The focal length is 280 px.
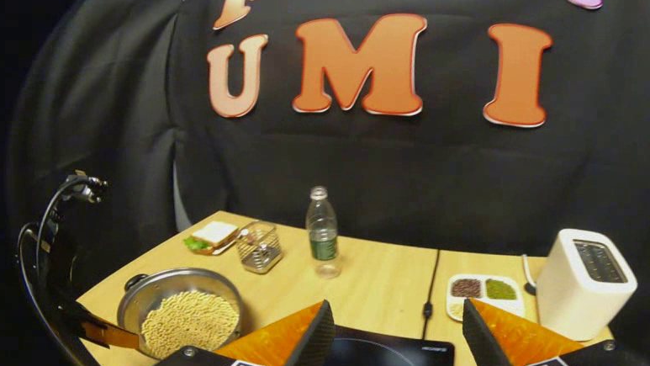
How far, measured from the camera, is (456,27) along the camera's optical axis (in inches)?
17.50

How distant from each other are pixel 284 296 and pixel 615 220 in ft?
2.82

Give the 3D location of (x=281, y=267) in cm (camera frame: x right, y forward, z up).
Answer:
(-11.0, 59.7, -21.8)

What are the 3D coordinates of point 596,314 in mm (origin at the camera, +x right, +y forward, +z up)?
(361, 183, -219)

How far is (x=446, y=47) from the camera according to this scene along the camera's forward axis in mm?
469

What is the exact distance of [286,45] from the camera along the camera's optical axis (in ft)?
2.06

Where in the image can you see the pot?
[138, 306]

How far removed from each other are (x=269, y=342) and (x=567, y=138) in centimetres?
66.8

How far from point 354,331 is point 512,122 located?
56.3 cm

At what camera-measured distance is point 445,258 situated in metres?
0.55

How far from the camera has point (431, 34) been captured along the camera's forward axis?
0.47 meters

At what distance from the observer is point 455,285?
1.463 ft

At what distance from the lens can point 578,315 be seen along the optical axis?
20.4 cm

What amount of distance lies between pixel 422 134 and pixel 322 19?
0.42 m

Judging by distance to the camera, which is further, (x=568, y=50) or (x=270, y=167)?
(x=270, y=167)

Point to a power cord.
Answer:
(428, 310)

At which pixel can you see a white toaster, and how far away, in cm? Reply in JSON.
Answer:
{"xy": [584, 283], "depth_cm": 20.0}

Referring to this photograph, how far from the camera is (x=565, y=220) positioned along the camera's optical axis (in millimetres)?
458

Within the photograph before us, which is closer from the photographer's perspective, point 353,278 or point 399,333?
point 399,333

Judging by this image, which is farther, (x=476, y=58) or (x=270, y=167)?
(x=270, y=167)
